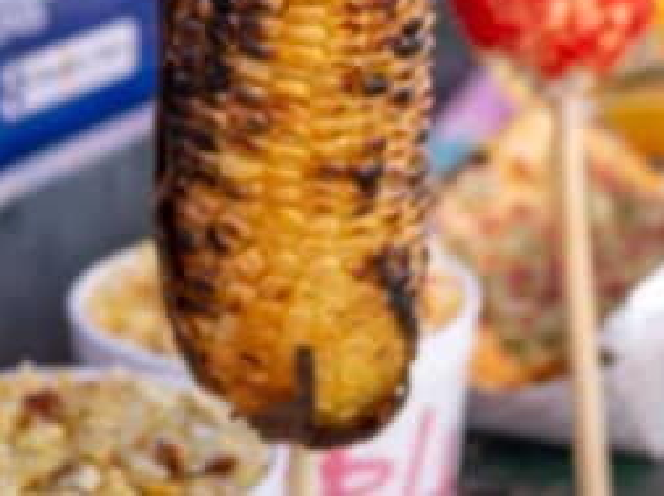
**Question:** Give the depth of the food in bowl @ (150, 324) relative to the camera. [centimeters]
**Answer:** 87.8 cm.

